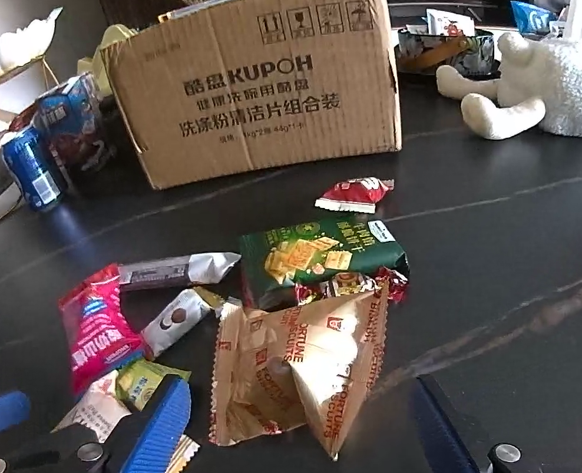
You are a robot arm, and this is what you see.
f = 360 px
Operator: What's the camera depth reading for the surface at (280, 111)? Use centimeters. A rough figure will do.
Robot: 28
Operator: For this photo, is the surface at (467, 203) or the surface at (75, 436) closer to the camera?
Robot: surface at (75, 436)
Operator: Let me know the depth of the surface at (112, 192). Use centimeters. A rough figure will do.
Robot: 38
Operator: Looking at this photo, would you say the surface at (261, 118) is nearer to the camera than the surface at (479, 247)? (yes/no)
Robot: No
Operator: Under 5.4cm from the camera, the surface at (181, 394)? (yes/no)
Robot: No
